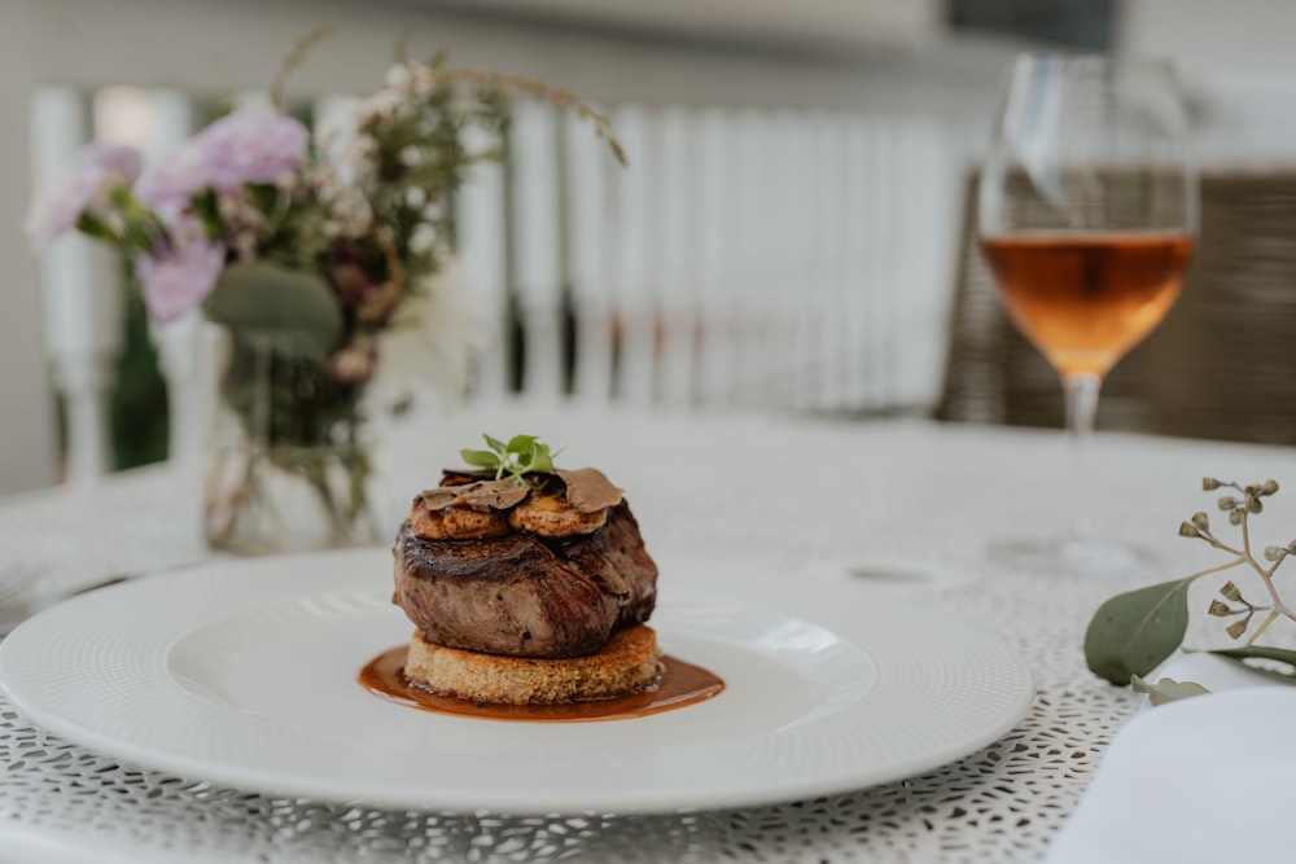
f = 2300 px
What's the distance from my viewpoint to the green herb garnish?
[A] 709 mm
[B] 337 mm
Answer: A
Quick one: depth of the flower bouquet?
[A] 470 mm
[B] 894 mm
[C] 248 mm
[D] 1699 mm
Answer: B
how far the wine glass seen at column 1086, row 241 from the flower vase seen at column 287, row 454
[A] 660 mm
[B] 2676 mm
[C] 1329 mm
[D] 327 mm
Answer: D
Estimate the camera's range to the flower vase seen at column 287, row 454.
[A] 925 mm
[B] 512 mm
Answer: A
